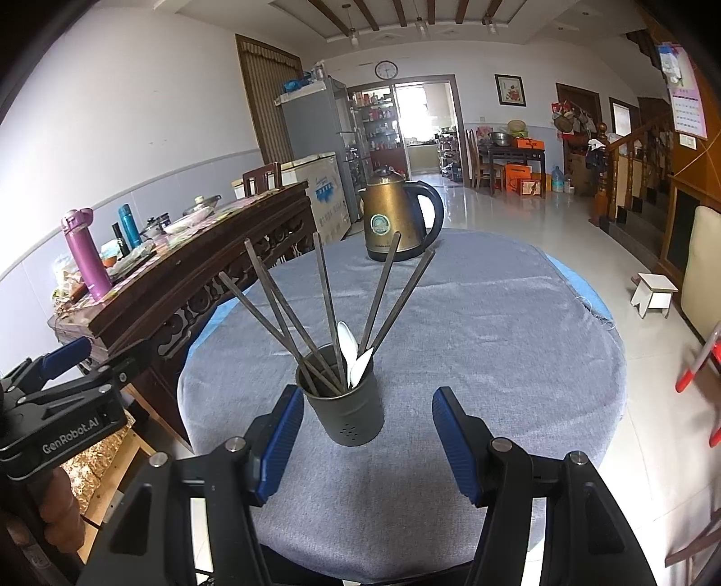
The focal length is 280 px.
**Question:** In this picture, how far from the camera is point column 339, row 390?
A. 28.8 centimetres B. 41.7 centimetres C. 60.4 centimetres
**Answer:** A

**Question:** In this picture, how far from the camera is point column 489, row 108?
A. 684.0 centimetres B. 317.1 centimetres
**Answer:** B

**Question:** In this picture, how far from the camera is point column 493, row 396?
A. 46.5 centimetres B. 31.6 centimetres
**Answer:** B

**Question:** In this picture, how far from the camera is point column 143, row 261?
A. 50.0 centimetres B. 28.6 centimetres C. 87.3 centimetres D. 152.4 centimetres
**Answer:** A

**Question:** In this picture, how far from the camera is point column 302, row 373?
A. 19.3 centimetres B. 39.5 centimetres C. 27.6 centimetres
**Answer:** C

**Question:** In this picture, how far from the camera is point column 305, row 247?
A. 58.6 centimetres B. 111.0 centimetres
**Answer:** B

